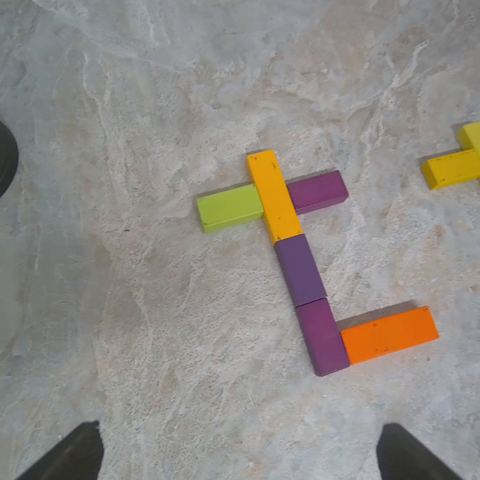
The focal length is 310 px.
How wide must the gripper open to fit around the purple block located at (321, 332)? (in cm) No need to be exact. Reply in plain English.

The physical width of the purple block located at (321, 332) comes out to 3 cm.

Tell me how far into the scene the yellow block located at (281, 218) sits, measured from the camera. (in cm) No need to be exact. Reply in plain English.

Along the camera's viewing axis, the yellow block located at (281, 218) is 29 cm out.

